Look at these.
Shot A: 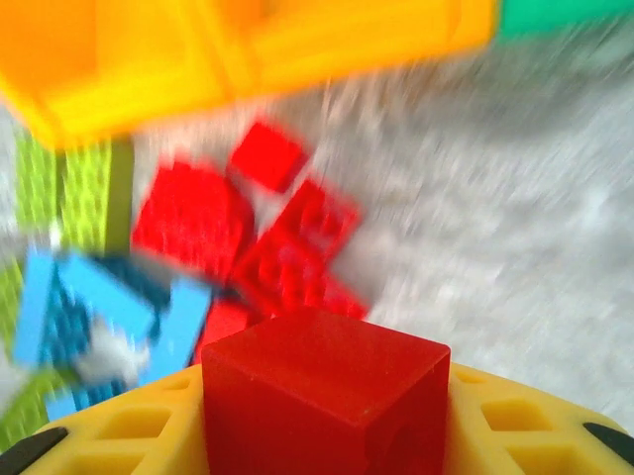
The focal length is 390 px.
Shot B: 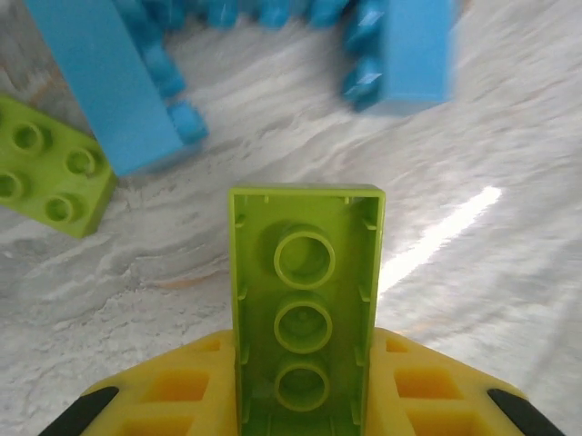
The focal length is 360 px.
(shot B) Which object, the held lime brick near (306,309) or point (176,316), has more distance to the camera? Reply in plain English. Ranking the held lime brick near (306,309) and point (176,316) by depth, the farther comes out as point (176,316).
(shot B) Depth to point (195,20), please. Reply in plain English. Seen from the camera, point (195,20) lies at a depth of 0.116 metres.
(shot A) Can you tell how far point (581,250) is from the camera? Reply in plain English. From the lens, point (581,250) is about 0.171 metres away.
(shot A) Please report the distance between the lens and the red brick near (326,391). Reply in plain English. The camera is separated from the red brick near (326,391) by 0.060 metres.
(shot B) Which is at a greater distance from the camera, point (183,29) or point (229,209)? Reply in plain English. Measured from the camera, the farther of point (183,29) and point (229,209) is point (183,29).
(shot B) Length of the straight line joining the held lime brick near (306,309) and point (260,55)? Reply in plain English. The actual distance between the held lime brick near (306,309) and point (260,55) is close to 0.086 metres.
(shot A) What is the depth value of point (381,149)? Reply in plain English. The camera is separated from point (381,149) by 0.198 metres.
